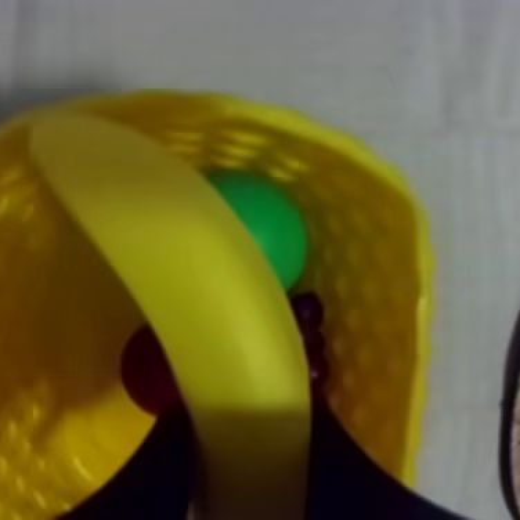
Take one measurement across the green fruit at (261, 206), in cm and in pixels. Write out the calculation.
True size ~ 5.2 cm
Endpoints: (238, 172), (303, 266)
Apparent size = sqrt((303 - 238)**2 + (266 - 172)**2) = 114 px
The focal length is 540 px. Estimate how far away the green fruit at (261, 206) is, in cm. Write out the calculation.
Distance = focal length * true size / apparent size = 540 * 5.2 / 114 = 24.6 cm
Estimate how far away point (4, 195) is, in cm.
19.0
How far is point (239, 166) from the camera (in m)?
0.234
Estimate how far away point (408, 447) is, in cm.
20.2
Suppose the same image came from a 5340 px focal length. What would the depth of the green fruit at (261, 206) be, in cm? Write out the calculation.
Distance = focal length * true size / apparent size = 5340 * 5.2 / 114 = 243.6 cm
